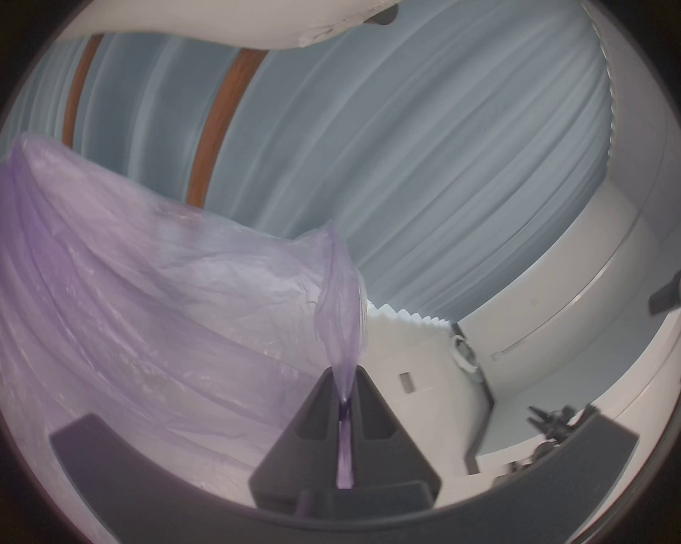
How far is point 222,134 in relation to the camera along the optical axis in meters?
0.15

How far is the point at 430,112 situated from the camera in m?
0.34

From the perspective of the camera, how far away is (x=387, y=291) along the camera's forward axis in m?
1.00

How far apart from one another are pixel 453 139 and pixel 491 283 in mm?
1344

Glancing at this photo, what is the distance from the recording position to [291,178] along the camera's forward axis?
1.323 ft

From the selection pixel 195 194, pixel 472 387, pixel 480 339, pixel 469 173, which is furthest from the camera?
pixel 480 339

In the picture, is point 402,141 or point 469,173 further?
point 469,173

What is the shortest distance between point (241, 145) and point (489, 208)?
0.98 m

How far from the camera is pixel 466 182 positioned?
0.60 m

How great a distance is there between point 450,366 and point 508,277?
0.97 metres

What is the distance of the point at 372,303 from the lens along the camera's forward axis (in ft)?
3.50

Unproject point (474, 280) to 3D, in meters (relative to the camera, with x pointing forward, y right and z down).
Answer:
(1.135, 0.951, 0.056)

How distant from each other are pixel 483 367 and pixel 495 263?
1226 mm

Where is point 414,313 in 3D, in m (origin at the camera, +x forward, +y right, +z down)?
(1.322, 0.559, 0.313)

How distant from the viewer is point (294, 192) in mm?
474

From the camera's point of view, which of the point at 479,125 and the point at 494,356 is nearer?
the point at 479,125

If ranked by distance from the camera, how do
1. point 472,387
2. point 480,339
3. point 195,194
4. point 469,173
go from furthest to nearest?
point 480,339 → point 472,387 → point 469,173 → point 195,194

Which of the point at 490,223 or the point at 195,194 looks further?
the point at 490,223

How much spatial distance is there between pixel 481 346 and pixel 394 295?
147.5 cm

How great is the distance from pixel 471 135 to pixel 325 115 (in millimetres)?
494

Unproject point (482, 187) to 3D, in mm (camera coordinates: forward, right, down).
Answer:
(586, 572, -346)

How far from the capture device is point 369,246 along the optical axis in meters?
0.69

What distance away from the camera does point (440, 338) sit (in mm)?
1484
